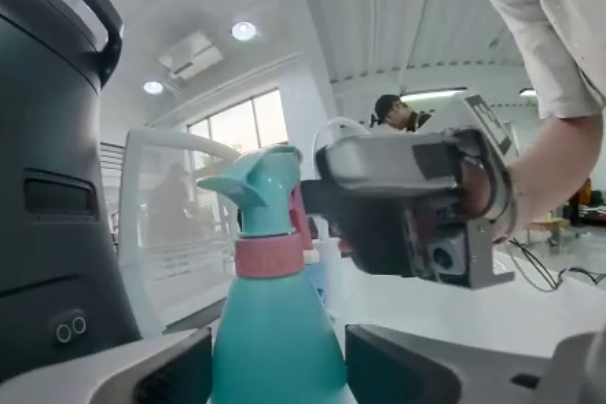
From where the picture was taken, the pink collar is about 7.9cm away.
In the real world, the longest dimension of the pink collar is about 2.7cm.
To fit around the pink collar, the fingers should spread 1.6cm.
